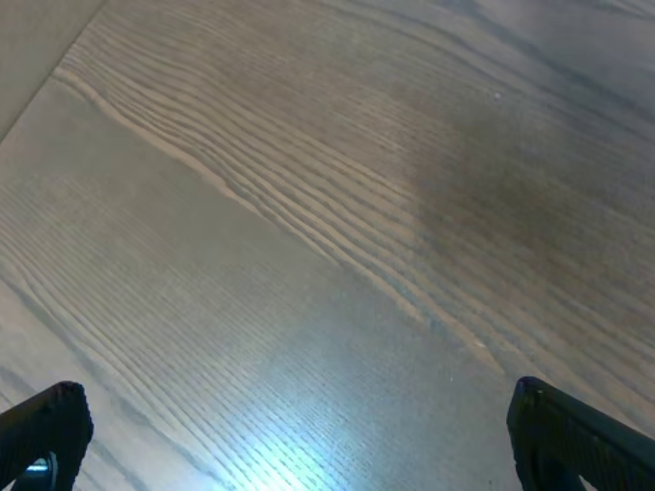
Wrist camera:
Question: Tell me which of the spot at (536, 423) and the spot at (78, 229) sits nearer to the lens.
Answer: the spot at (536, 423)

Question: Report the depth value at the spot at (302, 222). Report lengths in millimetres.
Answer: 365 millimeters

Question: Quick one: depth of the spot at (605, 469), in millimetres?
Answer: 71 millimeters

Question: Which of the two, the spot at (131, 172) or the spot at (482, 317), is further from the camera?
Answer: the spot at (131, 172)

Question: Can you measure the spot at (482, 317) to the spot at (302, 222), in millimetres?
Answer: 154 millimeters

